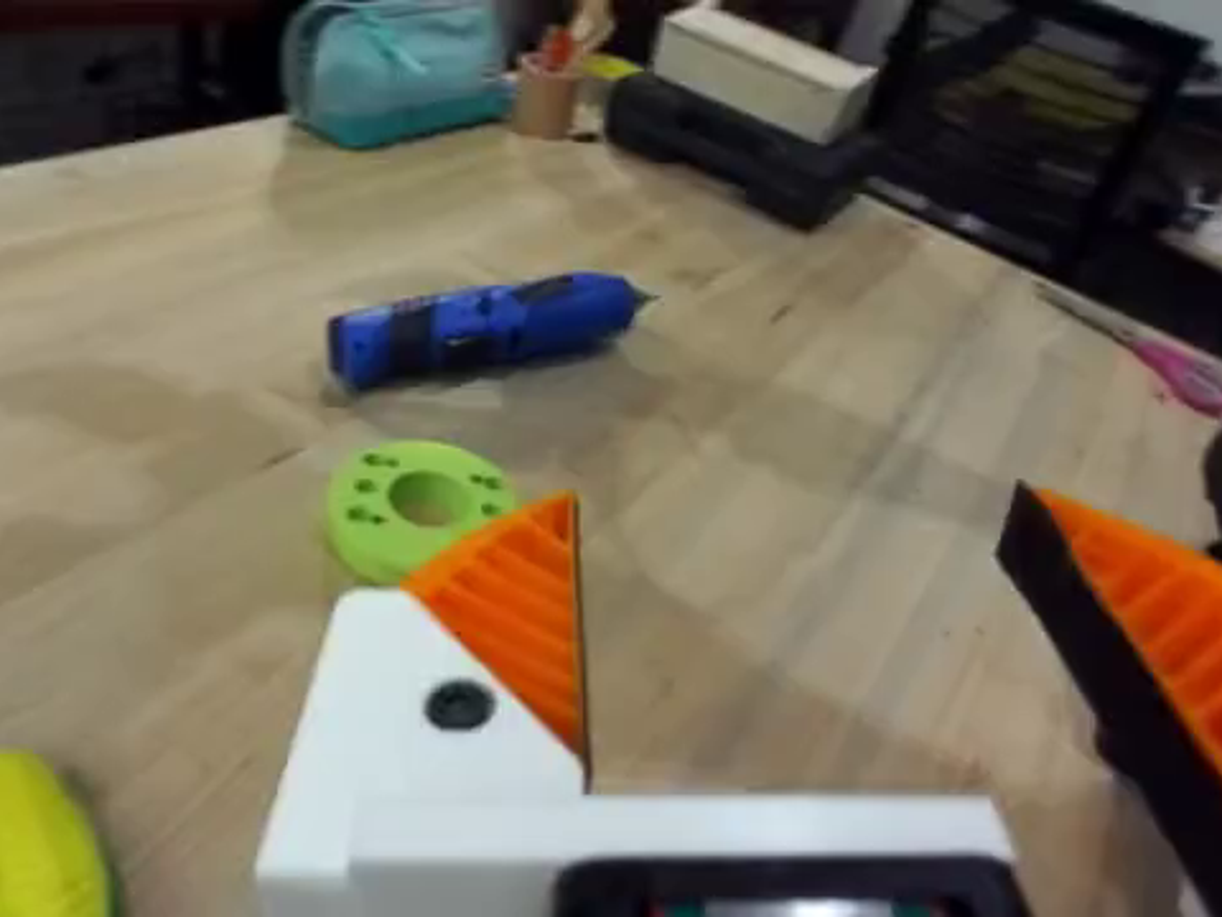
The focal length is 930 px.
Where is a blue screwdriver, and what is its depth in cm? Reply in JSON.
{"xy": [467, 329], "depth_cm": 52.1}
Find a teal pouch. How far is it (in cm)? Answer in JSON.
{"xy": [393, 62], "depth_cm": 74.9}
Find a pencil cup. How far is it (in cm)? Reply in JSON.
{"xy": [546, 90], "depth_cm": 84.8}
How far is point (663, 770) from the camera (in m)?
0.369
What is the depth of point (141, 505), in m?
0.409
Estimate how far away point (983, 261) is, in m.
0.904
